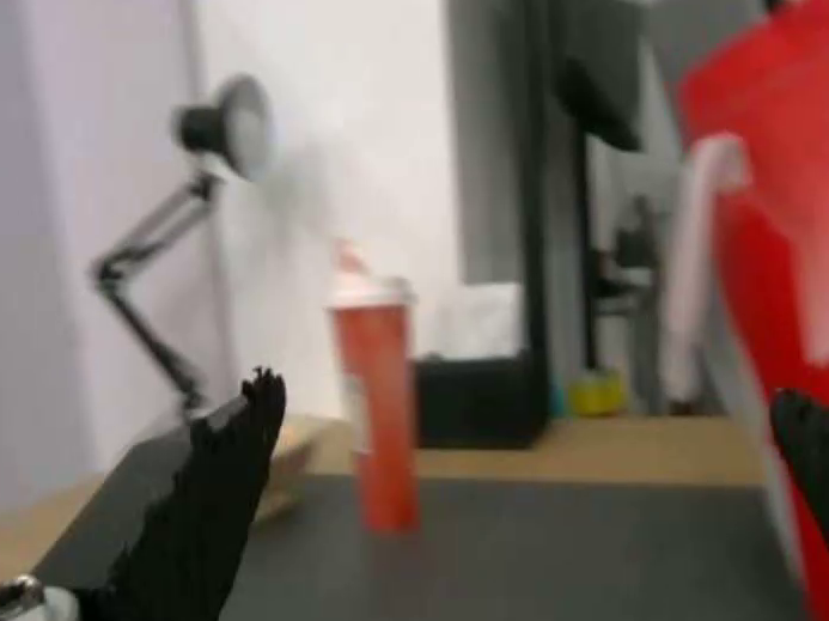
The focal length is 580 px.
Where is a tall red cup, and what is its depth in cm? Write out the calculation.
Pixel: (371, 305)
Endpoints: (347, 404), (412, 402)
Size in the image = sqrt((412 - 347)**2 + (404 - 402)**2) = 65 px
Physical size ~ 6.4 cm
Depth = focal length * physical size / size in the image = 580 * 6.4 / 65 = 57.1 cm
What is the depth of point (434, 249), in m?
1.01
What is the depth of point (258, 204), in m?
1.14
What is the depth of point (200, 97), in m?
1.16
